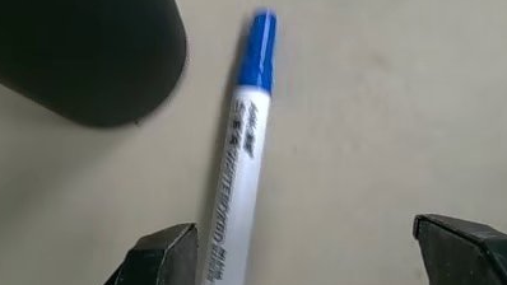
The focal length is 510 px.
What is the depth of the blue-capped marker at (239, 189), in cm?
17.0
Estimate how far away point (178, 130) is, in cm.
18.2
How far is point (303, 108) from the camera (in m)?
0.180
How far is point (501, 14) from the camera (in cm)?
18.1
